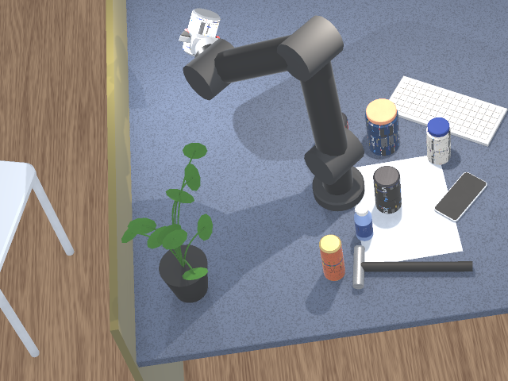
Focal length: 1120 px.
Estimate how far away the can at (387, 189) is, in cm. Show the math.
Real size ≈ 6.2 cm
Edges: (374, 190), (400, 189)
Size in the image = √((400 − 374)² + (190 − 189)²) = 26 px
Depth = focal length × real size / size in the image = 1120 × 6.2 / 26 = 267.1 cm
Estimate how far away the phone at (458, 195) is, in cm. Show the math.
Real size ≈ 6.8 cm
Edges: (450, 188), (470, 205)
Size in the image = √((470 − 450)² + (205 − 188)²) = 26 px
Depth = focal length × real size / size in the image = 1120 × 6.8 / 26 = 292.9 cm
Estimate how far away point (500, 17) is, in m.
3.167
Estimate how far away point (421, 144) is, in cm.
294.5
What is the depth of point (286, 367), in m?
3.382
